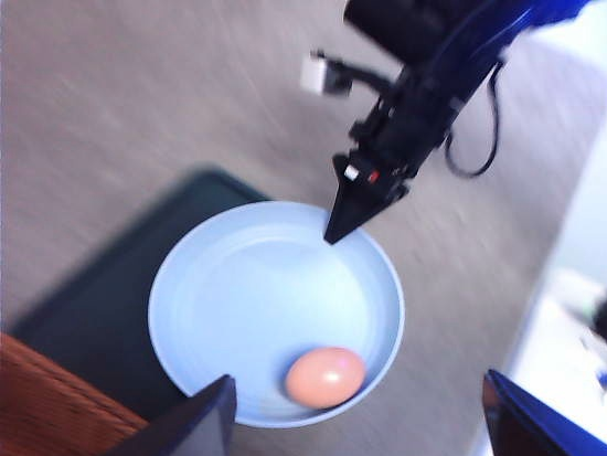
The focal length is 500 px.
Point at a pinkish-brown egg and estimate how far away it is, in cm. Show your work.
Pixel: (325, 377)
Opposite edges: (285, 378), (364, 378)
Span in the image = 364 - 285 = 79 px
True span ≈ 6.2 cm
Depth = focal length · true span / span in the image = 500 · 6.2 / 79 = 39.2 cm
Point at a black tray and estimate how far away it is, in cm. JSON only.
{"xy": [99, 287], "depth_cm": 46.1}
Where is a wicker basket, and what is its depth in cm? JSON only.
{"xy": [44, 409], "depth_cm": 36.5}
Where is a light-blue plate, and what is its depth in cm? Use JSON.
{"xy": [253, 299], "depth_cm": 45.0}
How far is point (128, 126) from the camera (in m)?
0.59
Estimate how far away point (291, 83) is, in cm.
67.9
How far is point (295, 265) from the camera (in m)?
0.47
